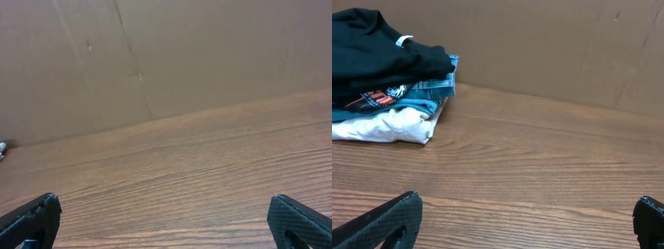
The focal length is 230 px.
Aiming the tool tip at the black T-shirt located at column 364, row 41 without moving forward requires 0.282 m to the left and 0.033 m up.
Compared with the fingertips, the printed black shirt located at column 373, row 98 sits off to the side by 0.226 m to the left.
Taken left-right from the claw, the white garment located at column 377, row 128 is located 0.218 m to the left.
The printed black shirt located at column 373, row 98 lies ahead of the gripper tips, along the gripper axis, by 0.236 m.
